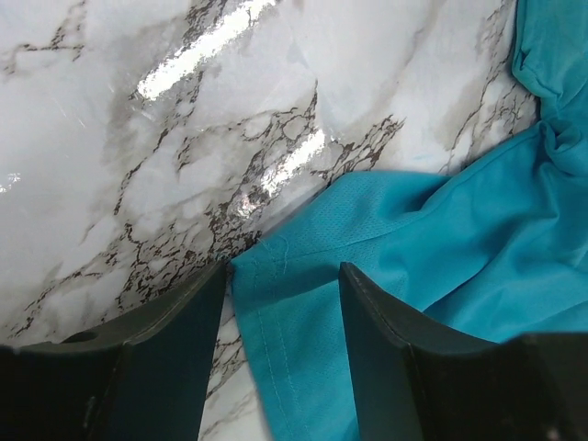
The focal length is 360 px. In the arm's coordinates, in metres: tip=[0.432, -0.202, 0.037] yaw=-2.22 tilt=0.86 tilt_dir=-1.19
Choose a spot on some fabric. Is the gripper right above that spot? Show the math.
Fabric: at (482, 247)
Where the gripper would land: (269, 264)
Error right in the image ≈ 0.148 m
Error up in the image ≈ -0.010 m, after correcting for the viewing angle (in raw pixels, the point is above the landing spot)
Image right, in the arm's axes = (cos(yaw), sin(yaw)) = (cos(-2.22), sin(-2.22)) = (-0.605, -0.797)
Image up, in the arm's axes = (-sin(yaw), cos(yaw)) = (0.797, -0.605)
Move = error right · image right + error up · image up = 0.148 · (-0.605, -0.797) + (-0.010) · (0.797, -0.605) = (-0.098, -0.112) m
New position = tip + move = (0.432, -0.202) + (-0.098, -0.112) = (0.334, -0.314) m
Distance to move = √((-0.098)² + (-0.112)²) = 0.149 m
Lined up (within 0.02 m)? 0.149 ≥ 0.02, so no
